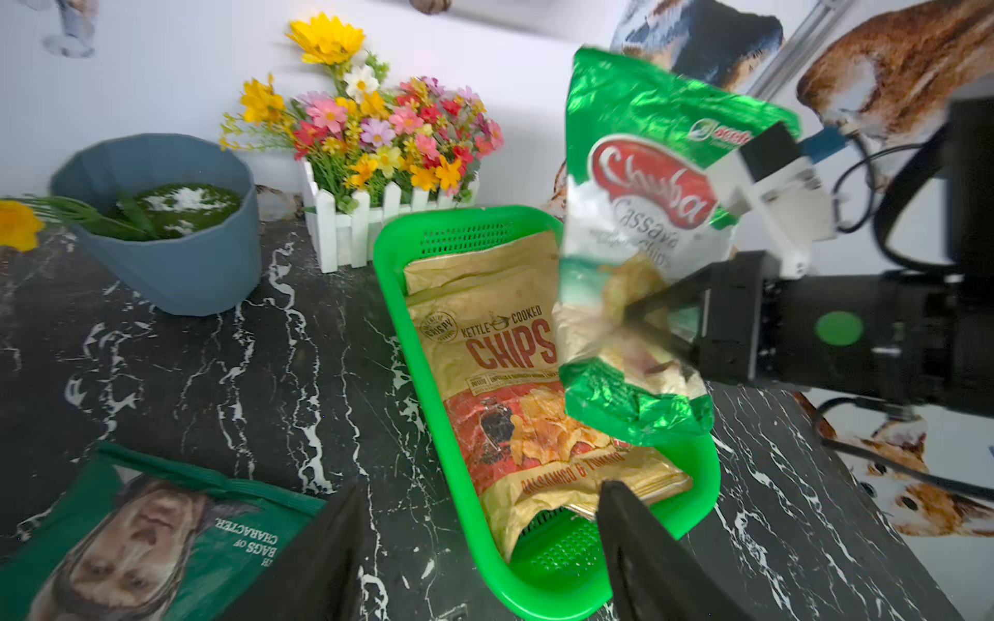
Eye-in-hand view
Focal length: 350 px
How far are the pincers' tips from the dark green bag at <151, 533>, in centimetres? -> 30.6 centimetres in a straight line.
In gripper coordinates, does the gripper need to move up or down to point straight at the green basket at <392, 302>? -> In gripper coordinates, pointing straight at the green basket at <392, 302> requires the gripper to move down.
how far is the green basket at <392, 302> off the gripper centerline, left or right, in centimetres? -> Around 9.1 centimetres to the left.
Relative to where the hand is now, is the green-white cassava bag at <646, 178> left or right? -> Going by the photo, right.
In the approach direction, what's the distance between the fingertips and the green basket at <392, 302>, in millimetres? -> About 238 millimetres, forward only.
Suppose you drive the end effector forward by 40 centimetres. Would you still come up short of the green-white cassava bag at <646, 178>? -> No.
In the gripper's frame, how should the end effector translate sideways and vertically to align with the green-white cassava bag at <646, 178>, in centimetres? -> The gripper should go 11.1 centimetres to the right and 5.1 centimetres up.
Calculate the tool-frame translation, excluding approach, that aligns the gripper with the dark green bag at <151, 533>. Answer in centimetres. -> In the gripper's own frame, pointing the fingers straight at the dark green bag at <151, 533> calls for a shift of 24.2 centimetres to the left and 16.4 centimetres down.
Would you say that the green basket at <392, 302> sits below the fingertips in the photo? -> No.
